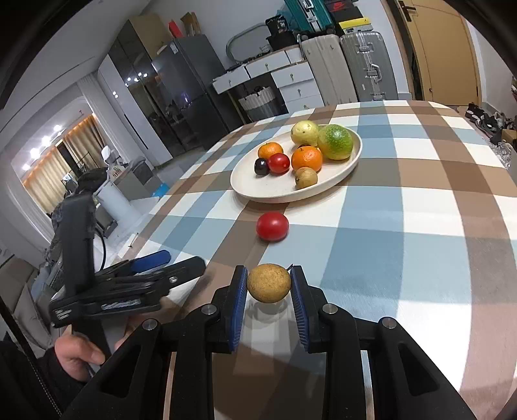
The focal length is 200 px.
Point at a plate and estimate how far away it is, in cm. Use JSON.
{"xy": [270, 188], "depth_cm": 27.2}
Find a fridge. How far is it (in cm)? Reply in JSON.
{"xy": [187, 66], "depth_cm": 144.0}
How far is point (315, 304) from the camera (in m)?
0.083
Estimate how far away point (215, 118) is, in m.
1.921
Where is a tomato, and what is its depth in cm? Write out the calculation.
Location: (271, 225)
Edges: (256, 226), (288, 226)
Size in pixels = 288 − 256 = 32 px
Physical size ≈ 3.2 cm
Depth = focal length × physical size ÷ size in pixels = 200 × 3.2 ÷ 32 = 20.0 cm
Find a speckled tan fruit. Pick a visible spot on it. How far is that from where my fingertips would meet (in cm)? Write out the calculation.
Where the fingertips would meet: at (269, 278), depth ≈ 12.9 cm
Speckled tan fruit: at (268, 280), depth ≈ 11.1 cm
Ahead = object depth − fingertip depth = 11.1 − 12.9 = -1.8 cm
Right of the fingertips ≈ -0.1 cm
Down from the fingertips ≈ -0.4 cm
Distance = √(ahead² + right² + down²) = √((-1.8)² + (-0.1)² + (-0.4)²) = 1.8 cm
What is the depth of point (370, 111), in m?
0.356
